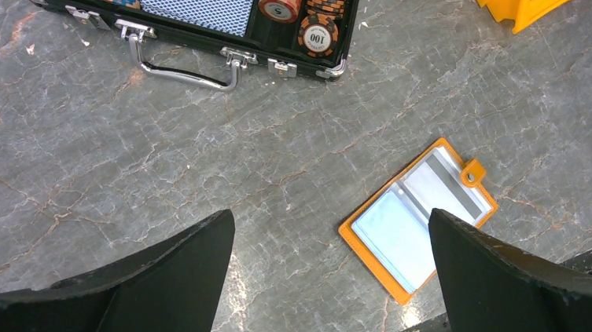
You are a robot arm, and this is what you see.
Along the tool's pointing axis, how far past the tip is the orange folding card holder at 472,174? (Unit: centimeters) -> 14.8 cm
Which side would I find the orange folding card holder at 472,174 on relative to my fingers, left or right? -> right
